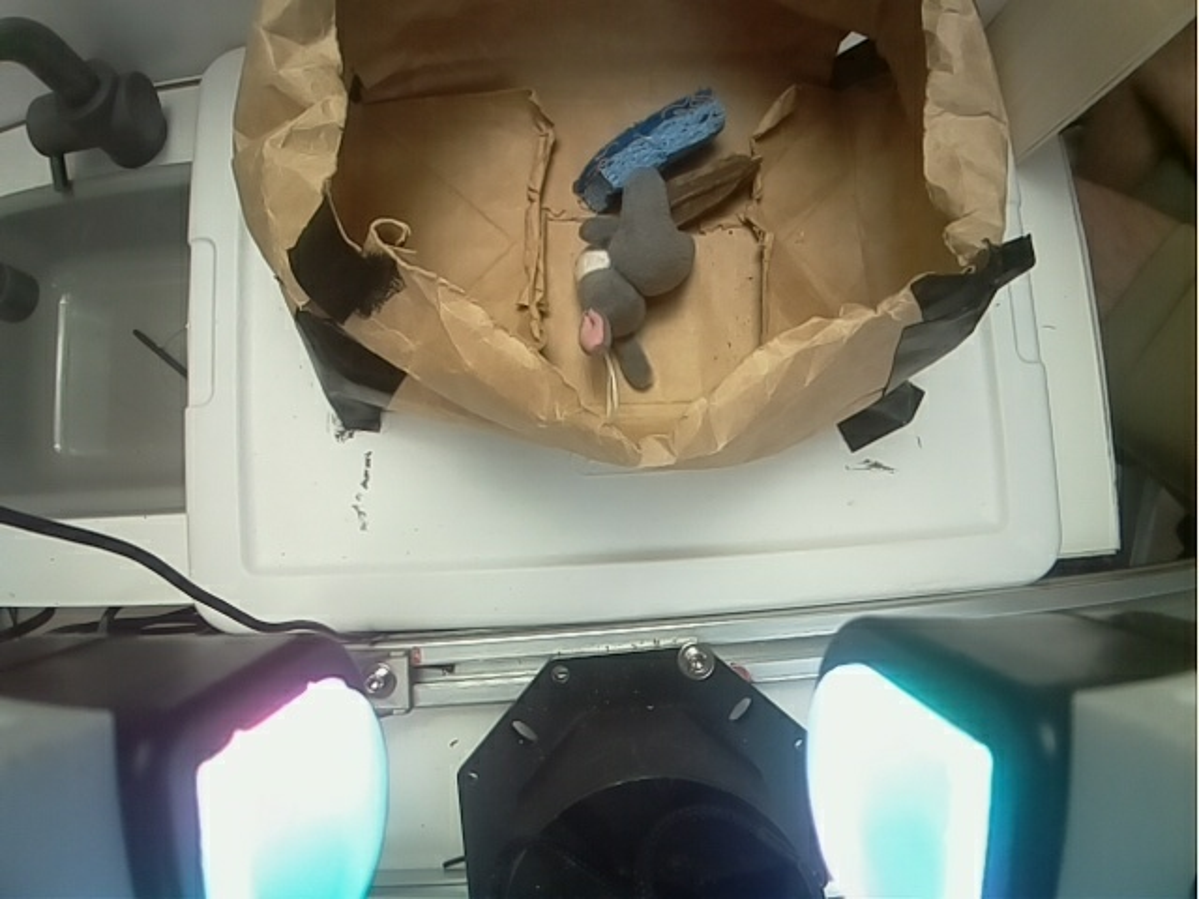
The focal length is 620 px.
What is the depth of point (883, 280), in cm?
28.4
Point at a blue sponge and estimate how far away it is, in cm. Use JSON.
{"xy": [688, 122], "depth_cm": 27.3}
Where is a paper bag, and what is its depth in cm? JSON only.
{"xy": [418, 135], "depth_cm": 29.2}
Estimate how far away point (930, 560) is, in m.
0.29
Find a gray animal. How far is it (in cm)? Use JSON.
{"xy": [639, 257], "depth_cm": 26.3}
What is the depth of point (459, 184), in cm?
29.1
